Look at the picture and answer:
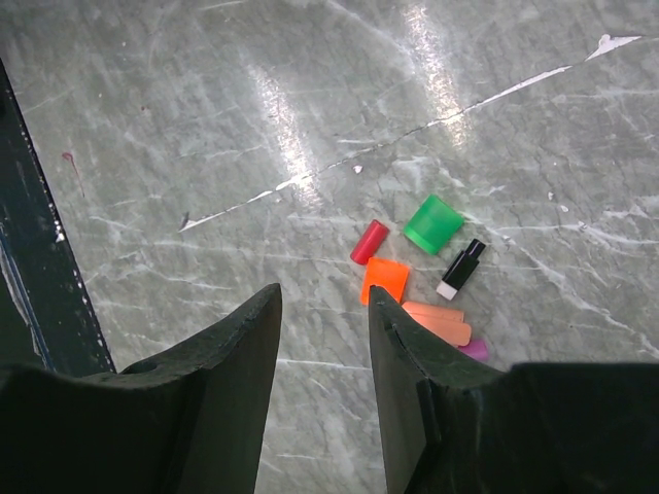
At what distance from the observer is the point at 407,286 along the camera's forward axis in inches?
10.72

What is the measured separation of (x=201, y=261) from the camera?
12.25 inches

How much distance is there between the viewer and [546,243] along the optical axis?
24.8 centimetres

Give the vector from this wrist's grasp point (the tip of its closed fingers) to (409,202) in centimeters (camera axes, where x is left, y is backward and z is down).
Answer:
(-5.3, -11.7, -4.6)

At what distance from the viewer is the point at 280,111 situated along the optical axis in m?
0.283

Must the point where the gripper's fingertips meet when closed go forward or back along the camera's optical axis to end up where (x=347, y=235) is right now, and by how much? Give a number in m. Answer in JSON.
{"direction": "forward", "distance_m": 0.130}

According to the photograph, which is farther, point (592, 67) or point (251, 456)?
point (592, 67)

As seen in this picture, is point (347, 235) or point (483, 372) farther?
point (347, 235)

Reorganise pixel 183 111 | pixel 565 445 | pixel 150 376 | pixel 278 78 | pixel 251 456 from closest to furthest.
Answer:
pixel 565 445 → pixel 150 376 → pixel 251 456 → pixel 278 78 → pixel 183 111

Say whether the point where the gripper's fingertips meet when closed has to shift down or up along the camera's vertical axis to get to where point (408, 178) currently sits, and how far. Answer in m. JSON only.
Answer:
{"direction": "up", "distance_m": 0.062}

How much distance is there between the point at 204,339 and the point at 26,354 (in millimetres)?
372

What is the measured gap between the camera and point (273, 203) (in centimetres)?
29.1

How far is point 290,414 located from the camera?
30.5cm

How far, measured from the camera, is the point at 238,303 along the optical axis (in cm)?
30.6

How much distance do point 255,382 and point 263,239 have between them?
193 mm

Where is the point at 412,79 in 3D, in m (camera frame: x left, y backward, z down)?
(-0.048, -0.258, -0.106)

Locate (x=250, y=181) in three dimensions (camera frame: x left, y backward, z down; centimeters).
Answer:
(6.3, -29.4, -4.6)

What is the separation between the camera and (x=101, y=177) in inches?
12.87

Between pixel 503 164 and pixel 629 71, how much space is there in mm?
83

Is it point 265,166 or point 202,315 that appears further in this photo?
point 202,315

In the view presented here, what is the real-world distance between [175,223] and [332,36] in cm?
17.9

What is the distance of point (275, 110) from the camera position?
28.3 cm

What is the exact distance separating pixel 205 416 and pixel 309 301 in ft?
0.728

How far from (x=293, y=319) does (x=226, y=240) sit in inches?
3.08

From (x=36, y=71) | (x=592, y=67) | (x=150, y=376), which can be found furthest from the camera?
(x=36, y=71)

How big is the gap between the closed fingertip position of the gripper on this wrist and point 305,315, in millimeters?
149

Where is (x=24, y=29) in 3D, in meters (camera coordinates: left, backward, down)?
(0.258, -0.331, -0.178)
